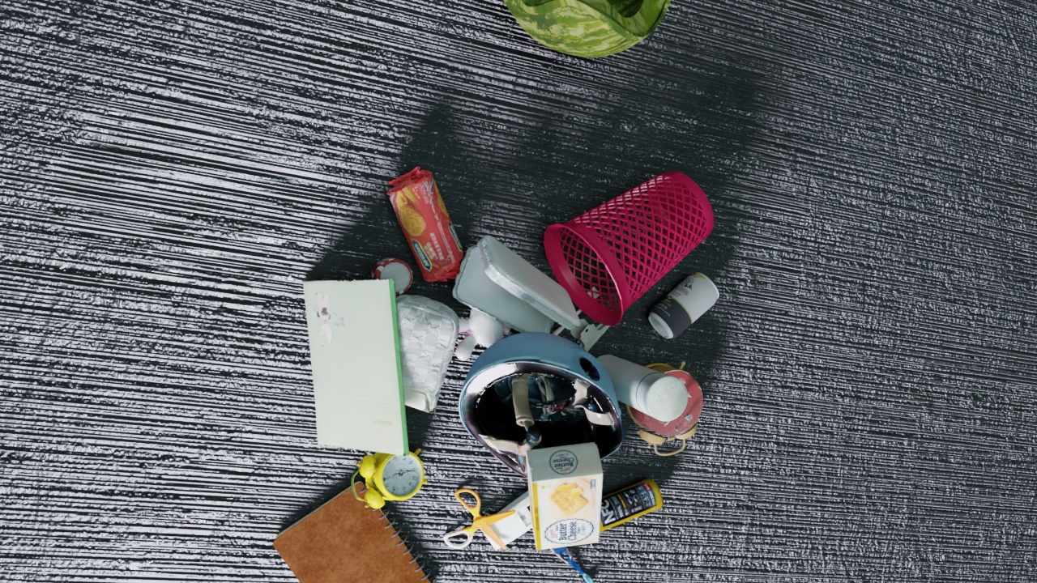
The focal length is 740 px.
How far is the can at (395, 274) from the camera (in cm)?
111.0
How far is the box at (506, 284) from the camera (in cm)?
115.9
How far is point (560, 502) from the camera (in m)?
1.103
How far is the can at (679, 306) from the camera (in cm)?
126.2
